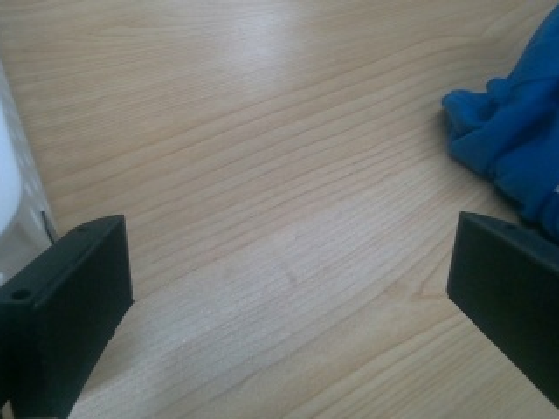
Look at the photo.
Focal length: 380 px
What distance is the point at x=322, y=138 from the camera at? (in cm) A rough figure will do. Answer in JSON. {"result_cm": 21}
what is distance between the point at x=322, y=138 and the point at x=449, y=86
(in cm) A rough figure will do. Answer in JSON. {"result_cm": 10}
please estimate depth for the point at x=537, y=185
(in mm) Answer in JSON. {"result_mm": 178}
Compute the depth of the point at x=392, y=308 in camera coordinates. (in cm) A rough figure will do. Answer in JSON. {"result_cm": 17}
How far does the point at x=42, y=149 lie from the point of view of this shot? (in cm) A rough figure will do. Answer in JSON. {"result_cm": 18}
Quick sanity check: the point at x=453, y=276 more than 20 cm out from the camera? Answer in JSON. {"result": false}
